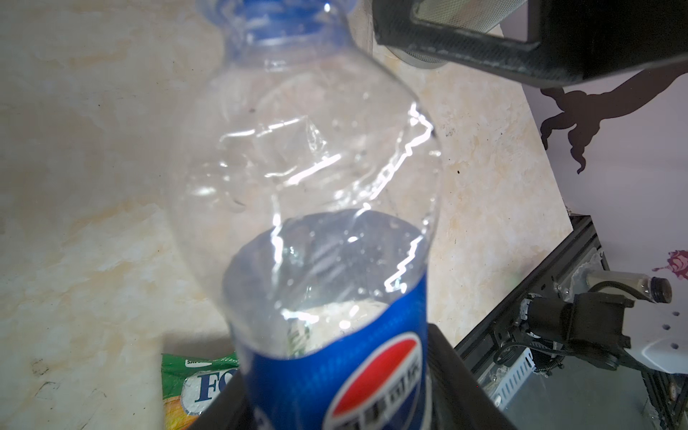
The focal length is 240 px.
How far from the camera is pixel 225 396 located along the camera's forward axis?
0.198 ft

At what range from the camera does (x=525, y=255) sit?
466mm

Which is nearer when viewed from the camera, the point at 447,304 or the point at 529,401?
the point at 447,304

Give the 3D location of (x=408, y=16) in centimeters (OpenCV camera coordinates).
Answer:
(2.3, -6.8, 9.2)

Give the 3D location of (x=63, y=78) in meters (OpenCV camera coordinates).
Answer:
(-0.274, -0.113, 0.230)

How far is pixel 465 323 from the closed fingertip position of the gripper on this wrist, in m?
0.373

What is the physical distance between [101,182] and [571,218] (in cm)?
85.2

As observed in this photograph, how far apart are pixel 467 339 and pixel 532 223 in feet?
0.883

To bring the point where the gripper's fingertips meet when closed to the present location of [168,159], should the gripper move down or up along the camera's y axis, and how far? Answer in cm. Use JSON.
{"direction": "up", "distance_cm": 9.5}

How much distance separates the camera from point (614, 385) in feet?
1.698

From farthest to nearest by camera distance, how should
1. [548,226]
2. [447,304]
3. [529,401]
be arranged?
1. [548,226]
2. [529,401]
3. [447,304]

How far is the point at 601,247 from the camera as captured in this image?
22.52 inches

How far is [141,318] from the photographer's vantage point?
231 mm

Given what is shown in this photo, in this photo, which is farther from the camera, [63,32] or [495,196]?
[495,196]

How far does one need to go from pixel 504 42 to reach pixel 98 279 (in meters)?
0.343

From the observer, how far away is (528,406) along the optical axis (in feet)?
1.350

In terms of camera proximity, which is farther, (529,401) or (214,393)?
(529,401)

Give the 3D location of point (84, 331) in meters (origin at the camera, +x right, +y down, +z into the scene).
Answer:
(-0.236, 0.106, 0.215)

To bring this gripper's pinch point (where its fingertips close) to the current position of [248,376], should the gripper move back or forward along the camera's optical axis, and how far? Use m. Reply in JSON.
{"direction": "back", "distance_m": 0.038}

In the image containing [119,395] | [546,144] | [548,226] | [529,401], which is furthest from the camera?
[546,144]

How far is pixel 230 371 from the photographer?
0.777 feet

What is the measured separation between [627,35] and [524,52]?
0.027 metres

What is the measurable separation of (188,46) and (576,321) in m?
0.613

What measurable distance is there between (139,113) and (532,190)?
65.5 cm

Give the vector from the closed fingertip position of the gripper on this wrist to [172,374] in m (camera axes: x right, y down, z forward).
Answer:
(-0.161, 0.096, 0.127)

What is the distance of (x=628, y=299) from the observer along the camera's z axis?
312 mm

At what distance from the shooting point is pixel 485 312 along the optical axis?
1.334 ft
